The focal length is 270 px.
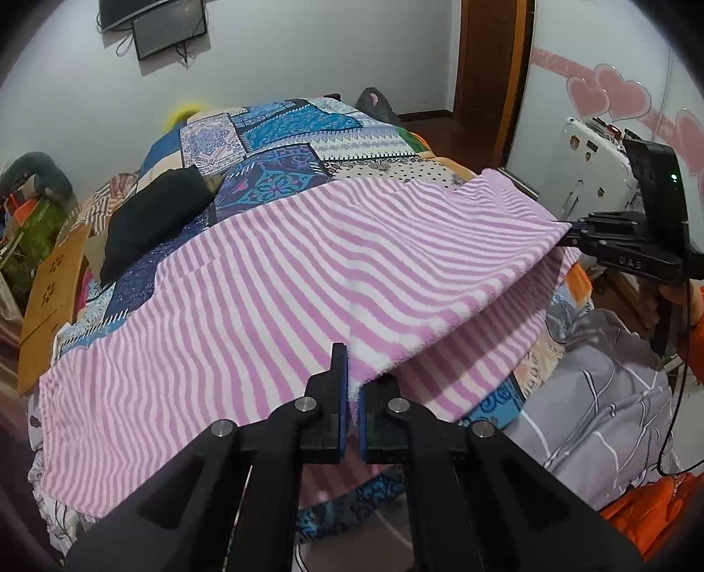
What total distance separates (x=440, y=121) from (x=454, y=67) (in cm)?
59.4

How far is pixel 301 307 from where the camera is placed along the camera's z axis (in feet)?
0.588

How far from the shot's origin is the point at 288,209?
0.260m

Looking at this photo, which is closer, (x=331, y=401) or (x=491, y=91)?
(x=331, y=401)

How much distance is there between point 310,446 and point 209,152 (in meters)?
0.741

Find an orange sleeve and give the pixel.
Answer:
[694,325]

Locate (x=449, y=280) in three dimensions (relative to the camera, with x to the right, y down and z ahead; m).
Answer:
(0.063, -0.002, 0.168)

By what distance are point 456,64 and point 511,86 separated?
1.229m

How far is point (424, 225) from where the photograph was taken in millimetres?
224

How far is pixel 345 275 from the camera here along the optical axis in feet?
0.625

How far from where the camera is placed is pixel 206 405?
0.460ft

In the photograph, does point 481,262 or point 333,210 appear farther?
point 333,210

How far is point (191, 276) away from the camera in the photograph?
213mm

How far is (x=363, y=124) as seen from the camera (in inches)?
21.72

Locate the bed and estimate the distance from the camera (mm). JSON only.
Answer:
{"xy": [281, 145], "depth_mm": 459}

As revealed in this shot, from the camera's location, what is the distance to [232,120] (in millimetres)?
656

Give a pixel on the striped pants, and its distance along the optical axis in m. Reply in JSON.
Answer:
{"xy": [273, 281], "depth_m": 0.198}

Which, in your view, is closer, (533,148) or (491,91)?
(533,148)

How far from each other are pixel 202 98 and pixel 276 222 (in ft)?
5.146

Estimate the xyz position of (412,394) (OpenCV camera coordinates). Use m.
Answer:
(0.035, 0.063, 0.143)
